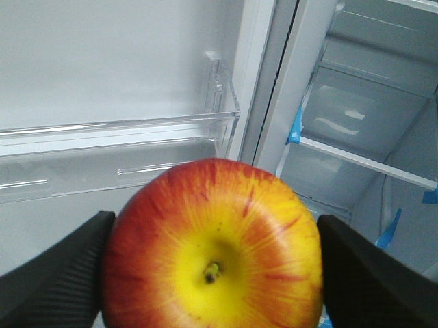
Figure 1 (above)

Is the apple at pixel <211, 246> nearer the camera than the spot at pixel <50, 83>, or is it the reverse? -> The apple at pixel <211, 246> is nearer.
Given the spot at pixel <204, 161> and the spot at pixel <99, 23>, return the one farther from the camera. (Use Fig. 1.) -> The more distant is the spot at pixel <99, 23>.
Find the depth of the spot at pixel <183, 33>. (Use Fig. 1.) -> About 12.6 inches.
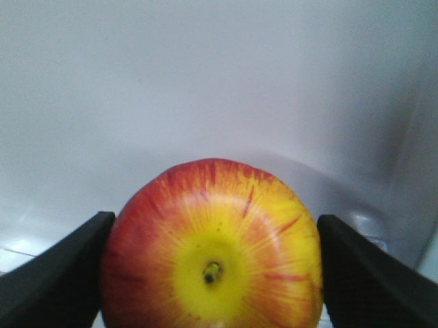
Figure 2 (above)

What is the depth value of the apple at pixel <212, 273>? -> It's about 3.7 inches away.
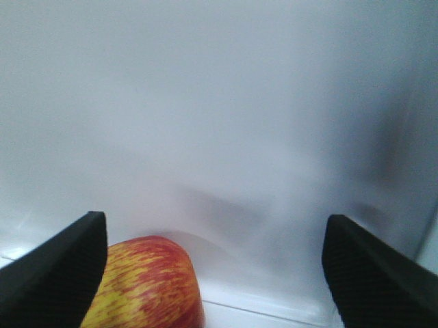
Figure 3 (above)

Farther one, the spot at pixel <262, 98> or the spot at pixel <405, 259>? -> That would be the spot at pixel <262, 98>.
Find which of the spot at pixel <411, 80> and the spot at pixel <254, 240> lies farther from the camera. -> The spot at pixel <254, 240>.
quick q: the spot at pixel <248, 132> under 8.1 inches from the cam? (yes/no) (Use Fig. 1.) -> No.
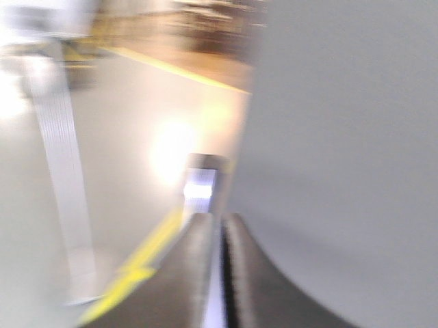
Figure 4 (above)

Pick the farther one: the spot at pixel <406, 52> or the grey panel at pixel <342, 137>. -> The grey panel at pixel <342, 137> is deeper.
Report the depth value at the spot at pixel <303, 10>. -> Close to 11.5 inches.
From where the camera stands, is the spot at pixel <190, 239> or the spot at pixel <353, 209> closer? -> Closer: the spot at pixel <190, 239>
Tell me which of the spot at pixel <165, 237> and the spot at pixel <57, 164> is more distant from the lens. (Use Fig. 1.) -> My answer is the spot at pixel <57, 164>.
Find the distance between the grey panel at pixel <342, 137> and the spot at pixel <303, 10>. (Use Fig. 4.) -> That's roughly 4.6 inches.
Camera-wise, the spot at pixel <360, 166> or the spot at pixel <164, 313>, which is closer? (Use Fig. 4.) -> The spot at pixel <164, 313> is the nearer one.
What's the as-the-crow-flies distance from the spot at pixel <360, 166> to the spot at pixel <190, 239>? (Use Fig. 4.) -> My estimate is 10.5 inches.
